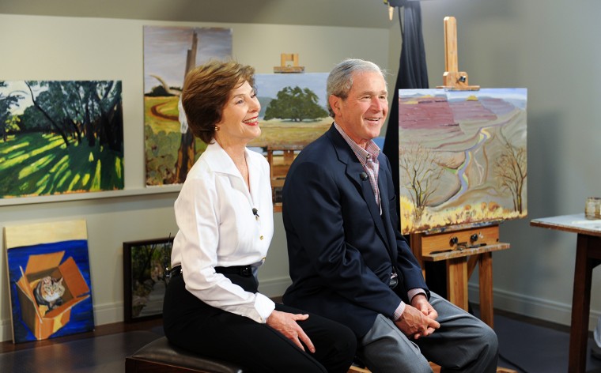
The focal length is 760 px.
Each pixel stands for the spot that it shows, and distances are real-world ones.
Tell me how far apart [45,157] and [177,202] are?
220cm

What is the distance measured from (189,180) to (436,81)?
10.2ft

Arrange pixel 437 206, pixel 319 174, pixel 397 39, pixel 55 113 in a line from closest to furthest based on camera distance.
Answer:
pixel 319 174 → pixel 437 206 → pixel 55 113 → pixel 397 39

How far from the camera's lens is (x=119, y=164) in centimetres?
434

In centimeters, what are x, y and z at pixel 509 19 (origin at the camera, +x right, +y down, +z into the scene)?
(124, -99, 450)

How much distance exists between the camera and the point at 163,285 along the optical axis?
448 centimetres

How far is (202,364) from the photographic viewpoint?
2.12 meters

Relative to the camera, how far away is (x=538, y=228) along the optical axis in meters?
4.45

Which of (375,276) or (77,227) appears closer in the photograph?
(375,276)

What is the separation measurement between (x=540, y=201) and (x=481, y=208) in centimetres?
96

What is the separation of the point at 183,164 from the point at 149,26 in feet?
2.73

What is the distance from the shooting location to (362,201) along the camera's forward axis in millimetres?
2553

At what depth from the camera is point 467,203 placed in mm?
3600

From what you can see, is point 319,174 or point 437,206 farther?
point 437,206

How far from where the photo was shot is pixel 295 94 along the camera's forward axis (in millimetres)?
3922

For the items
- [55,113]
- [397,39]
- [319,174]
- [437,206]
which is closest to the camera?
[319,174]

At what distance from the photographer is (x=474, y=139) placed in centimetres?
363

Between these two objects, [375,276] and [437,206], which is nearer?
[375,276]

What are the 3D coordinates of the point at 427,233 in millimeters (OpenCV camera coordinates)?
(578, 214, 3463)

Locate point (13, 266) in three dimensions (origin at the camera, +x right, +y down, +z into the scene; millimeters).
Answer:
(-1524, 427, 4039)

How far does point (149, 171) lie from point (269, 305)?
7.99ft

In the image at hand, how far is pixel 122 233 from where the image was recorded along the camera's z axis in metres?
4.41

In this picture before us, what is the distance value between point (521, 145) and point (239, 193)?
204 cm
